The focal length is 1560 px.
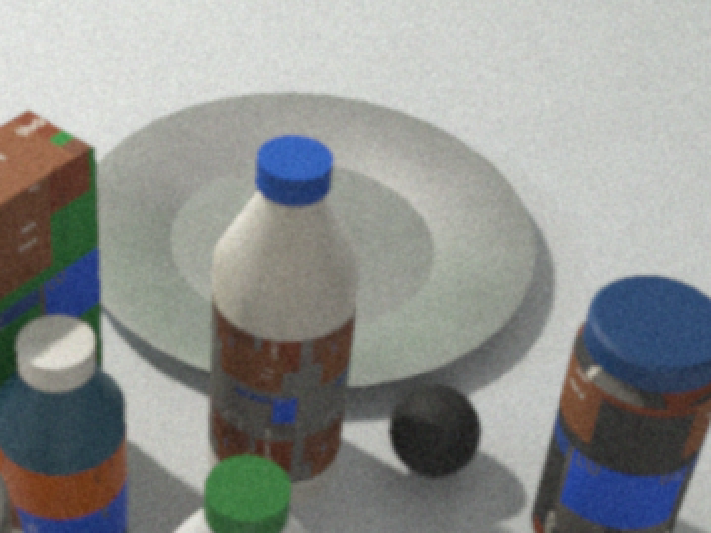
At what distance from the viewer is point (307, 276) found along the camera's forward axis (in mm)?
623

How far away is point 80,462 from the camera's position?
612 millimetres

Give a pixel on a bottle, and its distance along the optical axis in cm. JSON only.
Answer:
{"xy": [284, 319], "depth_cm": 62.9}

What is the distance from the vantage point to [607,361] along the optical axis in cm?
61.3

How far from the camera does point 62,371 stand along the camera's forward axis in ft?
1.94

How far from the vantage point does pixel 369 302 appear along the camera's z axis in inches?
31.86

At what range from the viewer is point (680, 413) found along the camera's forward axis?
0.61m

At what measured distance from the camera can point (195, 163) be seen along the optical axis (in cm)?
87.9

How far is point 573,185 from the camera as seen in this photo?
907mm
